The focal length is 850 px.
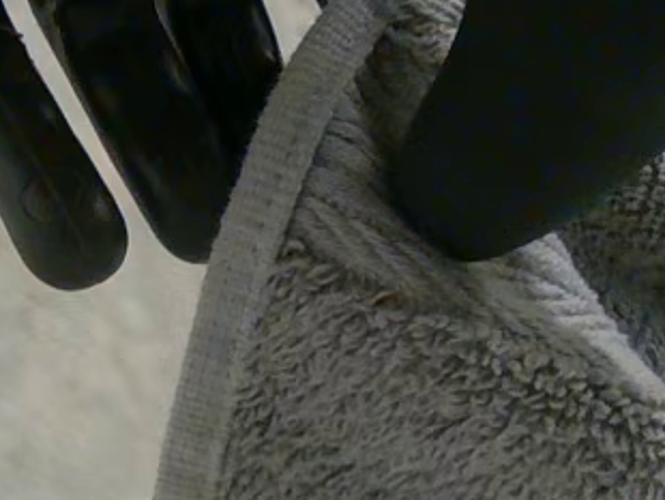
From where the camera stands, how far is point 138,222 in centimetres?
64.7

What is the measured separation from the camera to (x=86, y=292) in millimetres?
634

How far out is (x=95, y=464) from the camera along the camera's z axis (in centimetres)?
64.0

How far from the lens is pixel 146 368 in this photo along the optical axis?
653 mm

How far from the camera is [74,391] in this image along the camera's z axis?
0.633 meters

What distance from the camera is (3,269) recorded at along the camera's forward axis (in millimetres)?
611
